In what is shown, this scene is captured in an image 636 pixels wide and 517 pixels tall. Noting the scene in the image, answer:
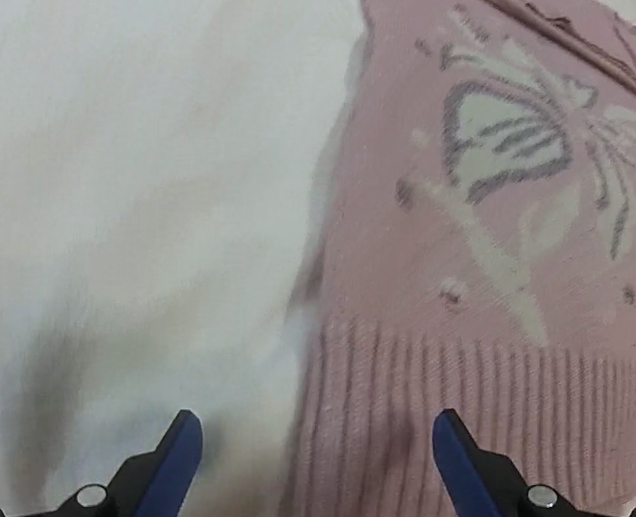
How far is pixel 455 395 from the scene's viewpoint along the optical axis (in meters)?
0.14

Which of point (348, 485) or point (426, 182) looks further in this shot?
point (426, 182)

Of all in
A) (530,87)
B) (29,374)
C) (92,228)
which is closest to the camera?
(29,374)

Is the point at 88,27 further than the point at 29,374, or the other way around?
the point at 88,27

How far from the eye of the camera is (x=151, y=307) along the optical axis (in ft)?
0.41

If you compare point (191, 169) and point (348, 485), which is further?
point (191, 169)

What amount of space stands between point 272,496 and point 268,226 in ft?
0.30

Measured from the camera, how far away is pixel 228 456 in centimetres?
11.3

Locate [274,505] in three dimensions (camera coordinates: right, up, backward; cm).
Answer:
(-1.4, -7.8, -11.1)

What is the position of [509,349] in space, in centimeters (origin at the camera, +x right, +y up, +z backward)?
(7.8, -3.5, -14.8)

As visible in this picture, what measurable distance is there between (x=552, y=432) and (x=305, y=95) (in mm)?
179

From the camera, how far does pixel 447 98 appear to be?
18.5cm

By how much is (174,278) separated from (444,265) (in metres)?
0.10

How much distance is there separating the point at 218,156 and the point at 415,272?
87 mm

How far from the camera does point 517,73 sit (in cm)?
21.6

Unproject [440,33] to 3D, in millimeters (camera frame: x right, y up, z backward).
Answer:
(72, 138, -210)

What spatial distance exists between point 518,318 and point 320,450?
0.10m

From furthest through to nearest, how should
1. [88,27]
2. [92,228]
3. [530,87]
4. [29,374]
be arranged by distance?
[530,87]
[88,27]
[92,228]
[29,374]

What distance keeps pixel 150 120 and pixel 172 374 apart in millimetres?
100

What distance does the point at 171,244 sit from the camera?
132 mm

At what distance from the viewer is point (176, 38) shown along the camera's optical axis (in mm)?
168

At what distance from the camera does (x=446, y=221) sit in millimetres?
160

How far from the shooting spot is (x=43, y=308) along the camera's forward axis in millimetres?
114
